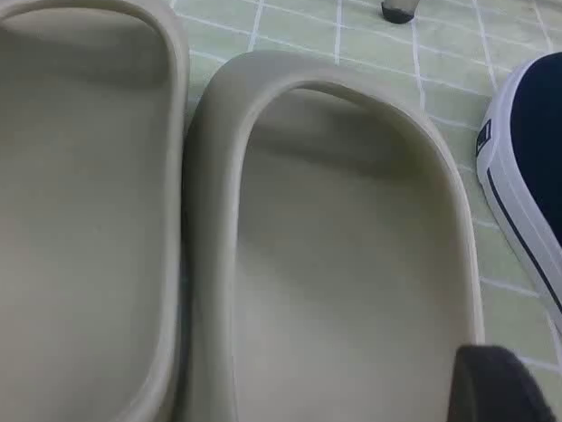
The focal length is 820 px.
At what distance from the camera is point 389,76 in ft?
1.49

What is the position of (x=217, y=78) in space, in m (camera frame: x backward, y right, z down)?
(-0.325, -0.025, -0.053)

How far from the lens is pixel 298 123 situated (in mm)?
339

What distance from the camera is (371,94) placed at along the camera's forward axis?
0.888ft

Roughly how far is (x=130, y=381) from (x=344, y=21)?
32.1 cm

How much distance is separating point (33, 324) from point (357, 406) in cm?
10.1

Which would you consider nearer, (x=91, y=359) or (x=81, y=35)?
(x=91, y=359)

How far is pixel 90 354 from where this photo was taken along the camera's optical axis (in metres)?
0.24

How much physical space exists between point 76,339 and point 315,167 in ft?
0.43

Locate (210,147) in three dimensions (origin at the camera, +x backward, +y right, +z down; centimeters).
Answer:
(-28.2, -2.4, -2.2)

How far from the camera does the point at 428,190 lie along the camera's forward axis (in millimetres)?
288

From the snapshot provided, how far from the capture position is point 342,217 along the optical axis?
318mm

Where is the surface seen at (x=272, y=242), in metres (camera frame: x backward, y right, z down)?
(-0.298, -0.003, 0.011)

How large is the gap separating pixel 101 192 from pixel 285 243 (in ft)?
0.23

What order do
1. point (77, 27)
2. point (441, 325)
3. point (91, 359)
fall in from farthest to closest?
1. point (77, 27)
2. point (441, 325)
3. point (91, 359)

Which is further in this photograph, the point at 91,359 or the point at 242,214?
the point at 242,214

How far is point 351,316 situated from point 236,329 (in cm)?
4.3

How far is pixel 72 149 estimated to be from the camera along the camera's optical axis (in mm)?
305

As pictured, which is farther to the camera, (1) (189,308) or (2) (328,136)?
(2) (328,136)

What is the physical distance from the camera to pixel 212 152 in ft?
0.91

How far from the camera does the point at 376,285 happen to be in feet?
0.96

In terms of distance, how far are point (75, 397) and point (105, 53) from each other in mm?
159

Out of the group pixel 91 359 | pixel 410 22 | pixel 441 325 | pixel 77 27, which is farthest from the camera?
pixel 410 22
